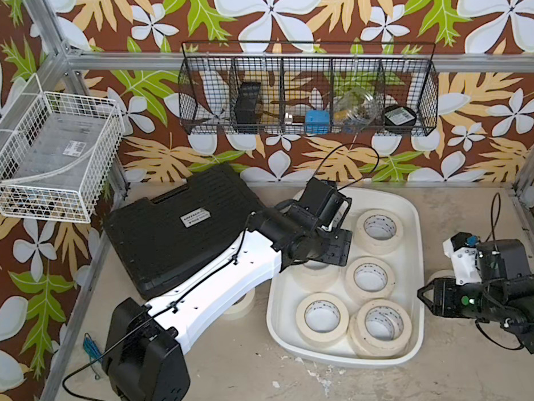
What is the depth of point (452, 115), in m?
1.098
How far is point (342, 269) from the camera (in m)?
1.015
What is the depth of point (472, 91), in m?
1.038
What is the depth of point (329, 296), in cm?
96.6
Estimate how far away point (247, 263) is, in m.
0.539
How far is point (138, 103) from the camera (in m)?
1.066
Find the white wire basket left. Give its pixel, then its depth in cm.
(54, 156), 80.2 cm
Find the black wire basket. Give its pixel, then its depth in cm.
(391, 88), 100.4 cm
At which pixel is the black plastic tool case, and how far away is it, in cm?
(205, 213), 106.8 cm
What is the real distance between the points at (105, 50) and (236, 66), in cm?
30.7
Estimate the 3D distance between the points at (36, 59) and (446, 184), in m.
1.110
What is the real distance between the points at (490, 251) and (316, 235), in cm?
26.2
